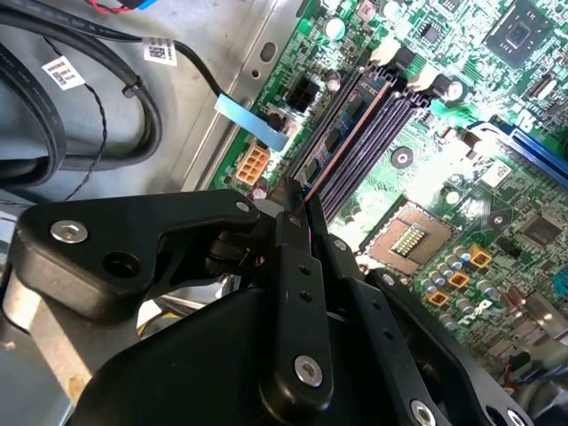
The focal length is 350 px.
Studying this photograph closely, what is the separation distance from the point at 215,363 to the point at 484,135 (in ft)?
0.544

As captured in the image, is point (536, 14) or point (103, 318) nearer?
point (103, 318)

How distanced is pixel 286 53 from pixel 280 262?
107 millimetres

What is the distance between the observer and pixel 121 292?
2.53 inches

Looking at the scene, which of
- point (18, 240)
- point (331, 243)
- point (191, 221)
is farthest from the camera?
point (331, 243)

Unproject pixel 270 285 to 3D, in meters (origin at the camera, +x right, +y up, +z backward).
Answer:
(-0.003, -0.019, -0.091)

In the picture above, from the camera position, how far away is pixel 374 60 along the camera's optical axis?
148 mm

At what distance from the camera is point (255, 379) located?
0.065 m

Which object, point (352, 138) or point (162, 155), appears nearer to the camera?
point (352, 138)

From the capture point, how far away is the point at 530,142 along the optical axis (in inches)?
6.77

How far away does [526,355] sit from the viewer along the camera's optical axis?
0.239 meters

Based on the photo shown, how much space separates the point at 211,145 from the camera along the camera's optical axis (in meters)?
0.189

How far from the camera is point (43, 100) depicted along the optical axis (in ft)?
0.488

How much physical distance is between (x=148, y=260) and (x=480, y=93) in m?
0.172

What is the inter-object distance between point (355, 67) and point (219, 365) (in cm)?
14.3

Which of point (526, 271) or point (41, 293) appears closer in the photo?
point (41, 293)

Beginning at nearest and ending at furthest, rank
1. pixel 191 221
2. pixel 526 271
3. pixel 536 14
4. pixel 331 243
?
1. pixel 191 221
2. pixel 331 243
3. pixel 536 14
4. pixel 526 271

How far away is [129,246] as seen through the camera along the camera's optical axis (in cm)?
7.4

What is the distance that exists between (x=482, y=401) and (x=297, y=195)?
0.092 meters

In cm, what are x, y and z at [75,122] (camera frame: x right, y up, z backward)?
(-10.9, 4.8, -18.3)

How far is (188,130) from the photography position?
0.616 ft

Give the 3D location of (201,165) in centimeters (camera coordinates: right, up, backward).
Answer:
(-4.6, 2.6, -19.4)

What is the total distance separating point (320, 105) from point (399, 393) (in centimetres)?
13.4
